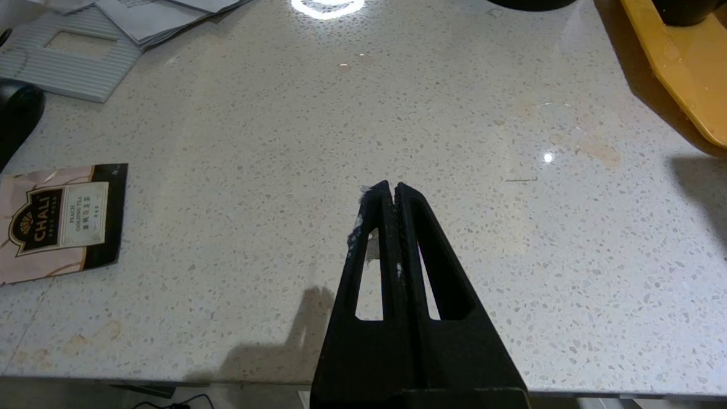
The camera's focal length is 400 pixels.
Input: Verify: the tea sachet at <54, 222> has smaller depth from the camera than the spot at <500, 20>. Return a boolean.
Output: True
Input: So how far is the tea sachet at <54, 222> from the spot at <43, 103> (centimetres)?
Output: 13.4 centimetres.
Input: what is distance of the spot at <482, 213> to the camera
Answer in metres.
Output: 0.297 metres.
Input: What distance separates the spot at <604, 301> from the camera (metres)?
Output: 0.267 metres.
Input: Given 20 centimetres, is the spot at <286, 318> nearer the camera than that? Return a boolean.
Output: False
